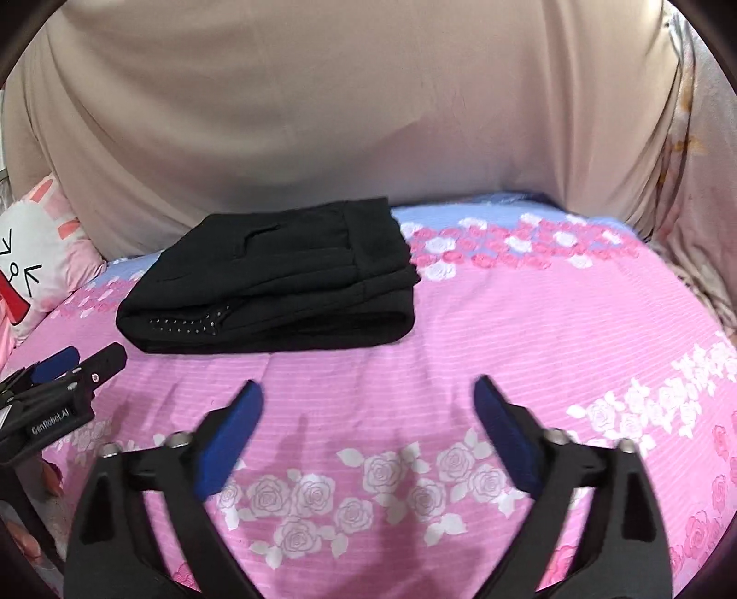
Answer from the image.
Of the pair the surface at (209, 302) and the surface at (434, 167), the one farther out is the surface at (434, 167).
The depth of the surface at (429, 517) is 10.8 cm.
The distance between the lens and the surface at (585, 219) is 33.7 cm.
Along the camera's viewing axis, the surface at (215, 85) is 22.2 cm out.
The z-distance from the camera to the surface at (299, 331) is 20.8 cm.
The surface at (348, 367) and the surface at (215, 85) sit about 34.0 cm from each other.
In camera coordinates, the surface at (348, 367) has a depth of 19.2 cm.
The vector from the surface at (429, 517) to the surface at (585, 219) has a length of 45.5 cm.
